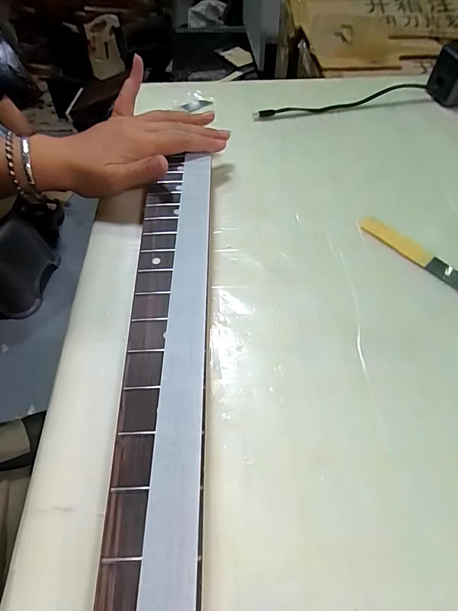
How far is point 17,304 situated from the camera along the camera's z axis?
3.868 ft

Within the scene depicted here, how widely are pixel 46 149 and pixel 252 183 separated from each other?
0.188 meters

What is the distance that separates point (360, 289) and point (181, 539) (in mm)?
214

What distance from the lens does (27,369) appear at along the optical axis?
112.4cm

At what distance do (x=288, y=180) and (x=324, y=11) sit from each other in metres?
0.454

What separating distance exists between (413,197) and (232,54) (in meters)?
1.212

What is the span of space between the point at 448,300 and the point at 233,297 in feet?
0.530

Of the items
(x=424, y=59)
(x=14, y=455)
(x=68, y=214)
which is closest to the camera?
(x=14, y=455)

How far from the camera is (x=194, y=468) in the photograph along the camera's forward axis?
7.27 inches

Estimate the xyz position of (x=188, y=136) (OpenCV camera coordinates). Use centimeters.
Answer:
(-3.6, -15.1, 33.5)

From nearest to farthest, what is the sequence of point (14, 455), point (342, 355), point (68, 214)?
point (342, 355) < point (14, 455) < point (68, 214)

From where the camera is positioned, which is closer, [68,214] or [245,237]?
[245,237]

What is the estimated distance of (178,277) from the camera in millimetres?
260

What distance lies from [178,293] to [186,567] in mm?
151

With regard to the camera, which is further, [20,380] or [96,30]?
[96,30]

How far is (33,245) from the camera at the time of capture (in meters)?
1.181

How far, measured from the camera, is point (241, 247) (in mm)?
313

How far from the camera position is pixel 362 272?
301 mm

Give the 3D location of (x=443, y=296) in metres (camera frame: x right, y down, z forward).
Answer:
(0.162, -0.007, 0.283)

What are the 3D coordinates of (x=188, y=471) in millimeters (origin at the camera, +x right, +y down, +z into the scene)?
(-20, 82, 184)

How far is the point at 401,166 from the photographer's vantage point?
38.2cm

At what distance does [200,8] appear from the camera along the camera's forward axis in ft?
5.761
